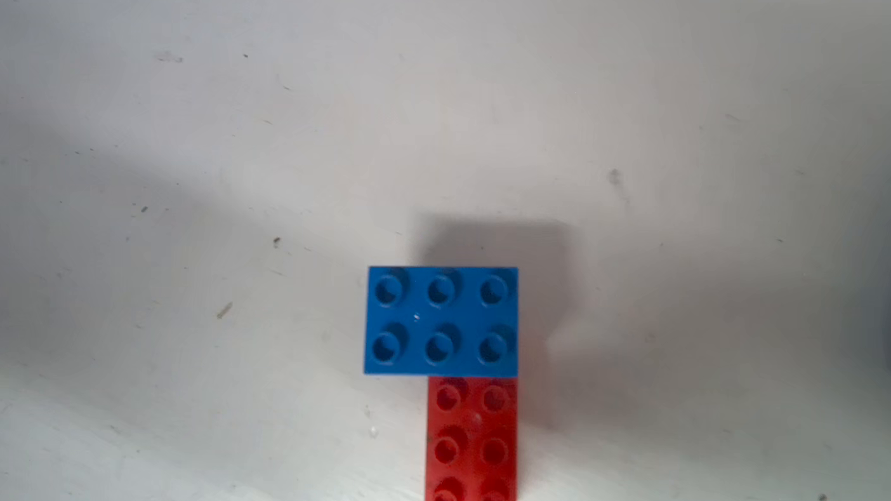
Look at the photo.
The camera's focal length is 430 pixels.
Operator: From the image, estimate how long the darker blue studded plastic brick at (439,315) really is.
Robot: approximately 43 millimetres
